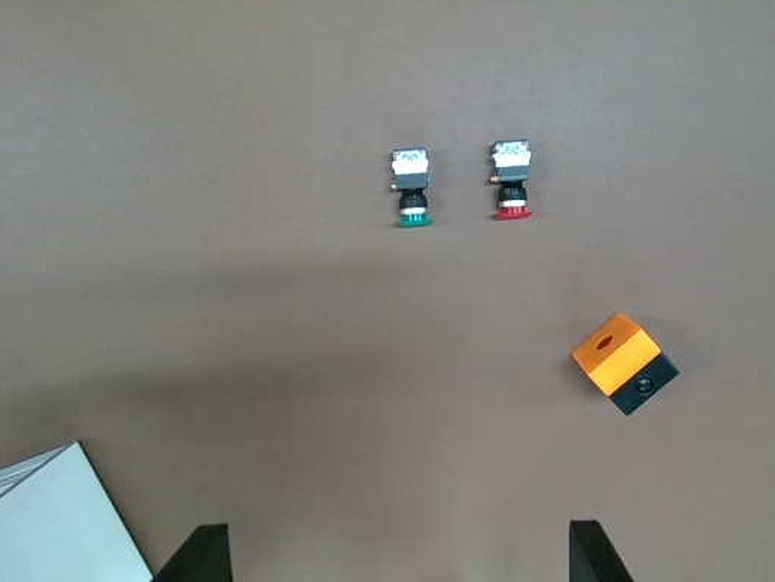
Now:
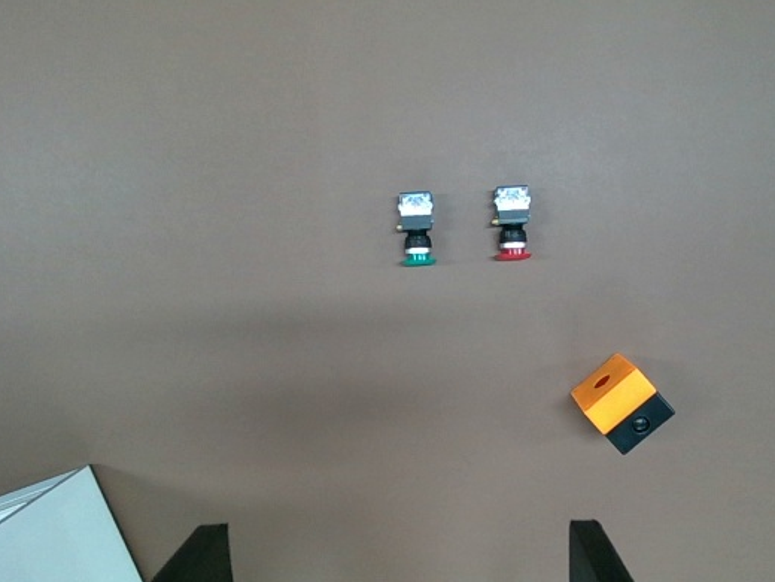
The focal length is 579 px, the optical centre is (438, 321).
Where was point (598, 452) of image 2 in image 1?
[601, 414]
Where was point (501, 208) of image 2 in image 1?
[500, 164]
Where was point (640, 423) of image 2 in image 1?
[643, 383]
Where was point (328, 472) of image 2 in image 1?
[326, 440]
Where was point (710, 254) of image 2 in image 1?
[714, 209]
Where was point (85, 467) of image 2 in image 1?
[73, 443]
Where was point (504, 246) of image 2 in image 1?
[503, 205]
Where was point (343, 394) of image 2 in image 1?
[339, 361]
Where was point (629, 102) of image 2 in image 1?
[634, 48]
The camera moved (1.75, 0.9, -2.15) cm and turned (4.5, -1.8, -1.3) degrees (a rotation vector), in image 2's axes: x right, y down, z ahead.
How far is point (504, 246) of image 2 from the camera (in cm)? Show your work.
In image 1: (503, 205)
Lens distortion: small
Corrected for the turn = (503, 205) rotated by (-4.5, 1.8, 1.3) degrees = (523, 253)
Shift in x = 523 - 504 = 19 px
Pixels from centre = 523 - 438 = 85 px
Depth = (focal length · move right - pixels from centre · move ahead) / shift = (579 · 1.75 - 85 · (-2.15)) / 19 = (1013.25 - (-182.75)) / 19 = 1196 / 19 = 62.9 cm
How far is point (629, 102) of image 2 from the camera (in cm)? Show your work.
In image 1: (634, 48)
Lens distortion: small
Corrected for the turn = (634, 48) rotated by (-4.5, 1.8, 1.3) degrees = (653, 104)
Shift in x = 653 - 629 = 24 px
Pixels from centre = 653 - 438 = 215 px
Depth = (focal length · move right - pixels from centre · move ahead) / shift = (579 · 1.75 - 215 · (-2.15)) / 24 = (1013.25 - (-462.25)) / 24 = 1475.5 / 24 = 61.5 cm
